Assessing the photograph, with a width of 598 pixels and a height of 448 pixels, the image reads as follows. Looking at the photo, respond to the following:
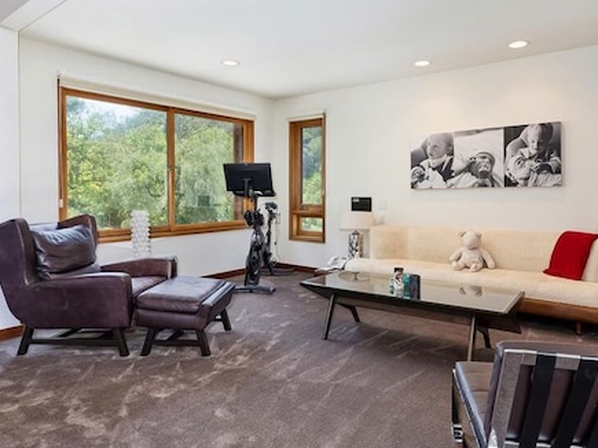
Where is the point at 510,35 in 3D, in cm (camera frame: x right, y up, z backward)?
(187, 167, -337)

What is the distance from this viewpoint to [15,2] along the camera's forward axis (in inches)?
114

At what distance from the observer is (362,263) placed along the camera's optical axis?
450 centimetres

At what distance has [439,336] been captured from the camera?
3.35 metres

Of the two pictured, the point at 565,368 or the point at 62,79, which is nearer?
the point at 565,368

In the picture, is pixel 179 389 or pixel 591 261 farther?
pixel 591 261

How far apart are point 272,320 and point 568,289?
2532mm

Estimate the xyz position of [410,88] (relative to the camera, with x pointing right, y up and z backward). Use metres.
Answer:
(1.37, 1.66, -4.80)

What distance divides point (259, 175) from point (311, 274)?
171cm

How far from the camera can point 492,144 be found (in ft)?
13.9

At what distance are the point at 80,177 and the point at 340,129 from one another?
3.09 meters

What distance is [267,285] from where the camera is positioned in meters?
5.13

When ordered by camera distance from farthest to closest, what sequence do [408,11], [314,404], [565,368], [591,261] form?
[591,261] > [408,11] > [314,404] > [565,368]

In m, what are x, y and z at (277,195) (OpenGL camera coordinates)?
(-0.30, 0.43, -6.09)

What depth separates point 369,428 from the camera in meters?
2.08

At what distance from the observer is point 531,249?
3.91 m

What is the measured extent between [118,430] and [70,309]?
123cm

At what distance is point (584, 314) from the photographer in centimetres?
317

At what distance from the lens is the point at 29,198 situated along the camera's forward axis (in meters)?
3.88

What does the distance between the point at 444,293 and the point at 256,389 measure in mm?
1533

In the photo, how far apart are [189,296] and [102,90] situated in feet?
8.52

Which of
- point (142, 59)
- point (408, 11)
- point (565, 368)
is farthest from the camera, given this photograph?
point (142, 59)

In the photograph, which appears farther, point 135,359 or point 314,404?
point 135,359
